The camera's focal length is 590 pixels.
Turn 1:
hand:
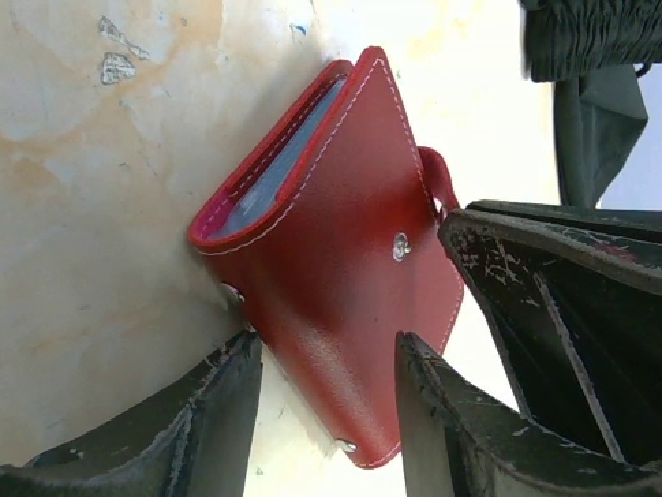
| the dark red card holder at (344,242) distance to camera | 14.6 centimeters |
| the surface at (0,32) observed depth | 9.5 centimeters |
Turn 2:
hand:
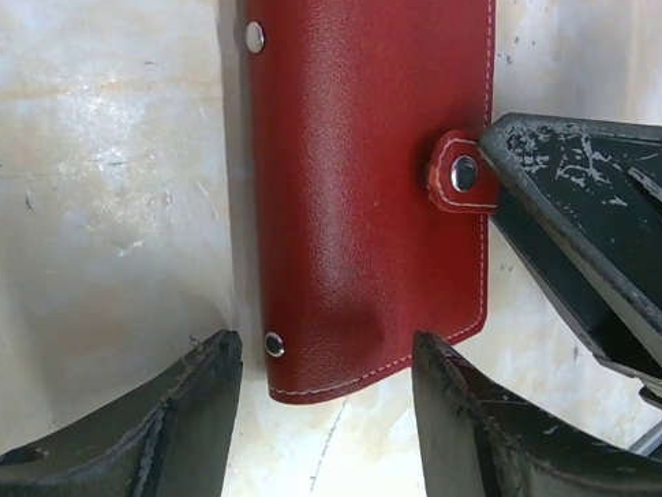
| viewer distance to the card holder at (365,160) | 14.7 centimeters |
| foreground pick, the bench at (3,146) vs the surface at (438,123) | the bench at (3,146) |
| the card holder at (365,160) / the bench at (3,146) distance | 8.0 centimeters |
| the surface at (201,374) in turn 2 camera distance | 11.2 centimeters |
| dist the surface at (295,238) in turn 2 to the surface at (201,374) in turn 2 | 4.4 centimeters |
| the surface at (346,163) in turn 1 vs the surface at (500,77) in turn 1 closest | the surface at (346,163) in turn 1 |
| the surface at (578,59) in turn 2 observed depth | 23.2 centimeters |
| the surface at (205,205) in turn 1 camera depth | 13.4 centimeters |
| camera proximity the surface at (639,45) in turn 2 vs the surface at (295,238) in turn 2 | the surface at (295,238) in turn 2 |
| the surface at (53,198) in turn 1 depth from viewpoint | 10.6 centimeters |
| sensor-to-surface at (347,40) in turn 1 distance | 17.3 centimeters |
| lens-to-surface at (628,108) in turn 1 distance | 41.5 centimeters |
